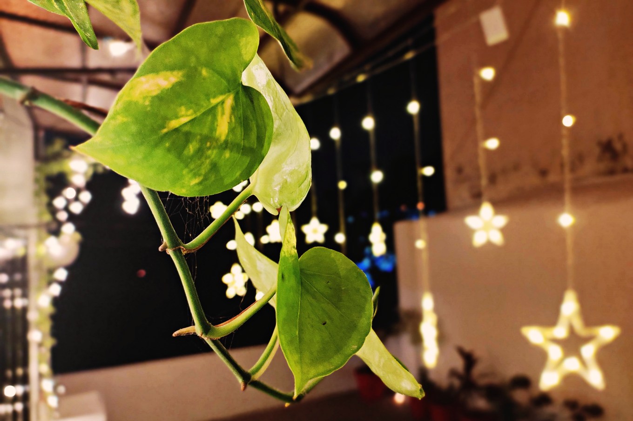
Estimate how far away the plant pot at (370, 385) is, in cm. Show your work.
Edge pixels: (356, 368), (379, 399)
Actual size ≈ 17.7 cm
Apparent size = sqrt((379 - 356)^2 + (399 - 368)^2) = 39 px
Focal length ≈ 380 px
Depth = focal length * actual size / apparent size = 380 * 17.7 / 39 = 172.5 cm
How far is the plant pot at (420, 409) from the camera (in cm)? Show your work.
Edge pixels: (424, 397), (424, 420)
Actual size ≈ 14.3 cm
Apparent size = 420 - 397 = 23 px
Depth = focal length * actual size / apparent size = 380 * 14.3 / 23 = 236.3 cm
